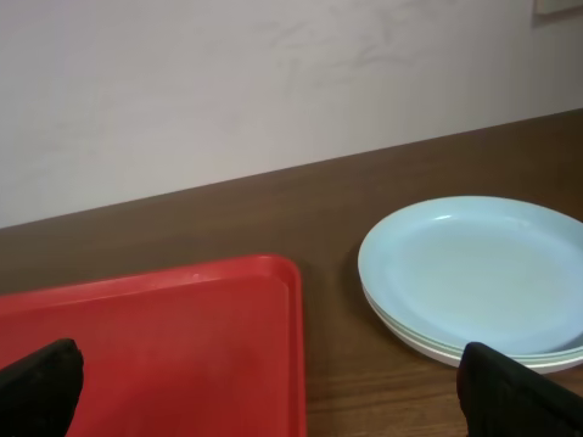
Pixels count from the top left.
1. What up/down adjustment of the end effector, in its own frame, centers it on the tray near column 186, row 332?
down 17 cm
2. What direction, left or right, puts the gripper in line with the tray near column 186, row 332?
left
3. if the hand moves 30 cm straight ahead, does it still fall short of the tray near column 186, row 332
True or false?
false
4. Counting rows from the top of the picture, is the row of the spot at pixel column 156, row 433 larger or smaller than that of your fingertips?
larger
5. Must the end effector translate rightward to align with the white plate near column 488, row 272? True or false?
true
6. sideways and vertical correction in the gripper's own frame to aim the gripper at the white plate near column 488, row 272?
right 18 cm / down 11 cm
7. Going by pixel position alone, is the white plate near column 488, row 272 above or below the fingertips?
above
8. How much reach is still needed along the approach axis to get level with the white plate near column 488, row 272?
21 cm
